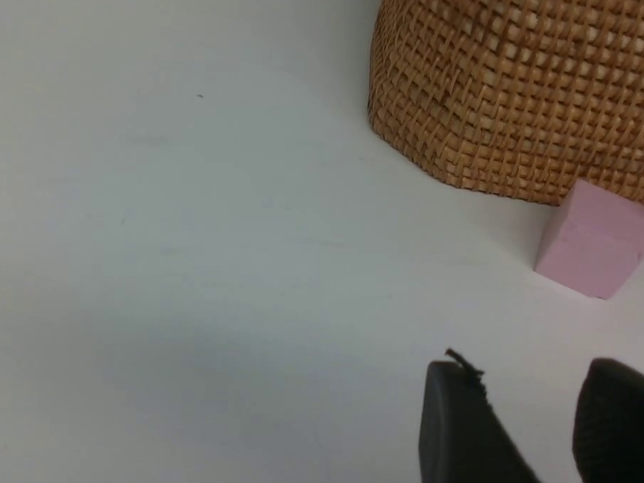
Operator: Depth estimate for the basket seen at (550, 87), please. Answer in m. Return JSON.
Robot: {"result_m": 0.299}
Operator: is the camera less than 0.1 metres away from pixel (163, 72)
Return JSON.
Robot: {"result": false}
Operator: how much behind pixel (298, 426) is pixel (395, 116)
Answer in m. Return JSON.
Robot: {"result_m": 0.114}
